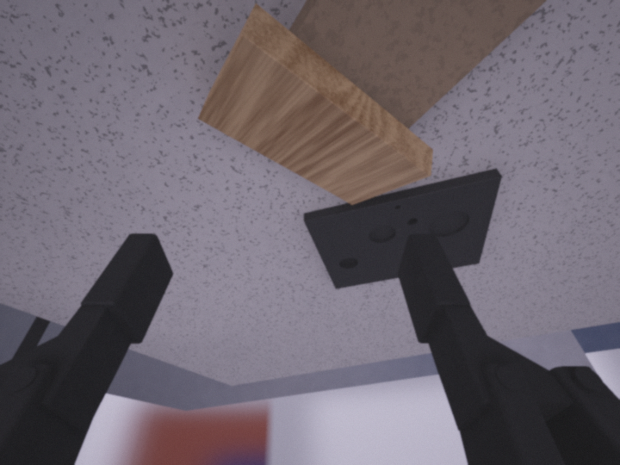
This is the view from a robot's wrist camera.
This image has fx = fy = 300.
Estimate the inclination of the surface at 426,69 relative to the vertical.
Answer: 90°
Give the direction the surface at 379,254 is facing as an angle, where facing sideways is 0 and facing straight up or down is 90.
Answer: 90°
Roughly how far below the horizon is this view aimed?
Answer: 40°
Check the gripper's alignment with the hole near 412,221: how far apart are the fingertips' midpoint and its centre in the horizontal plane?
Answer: 16.9 cm
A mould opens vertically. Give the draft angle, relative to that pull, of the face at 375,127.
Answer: 25°
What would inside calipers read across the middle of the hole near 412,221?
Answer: 0.9 cm
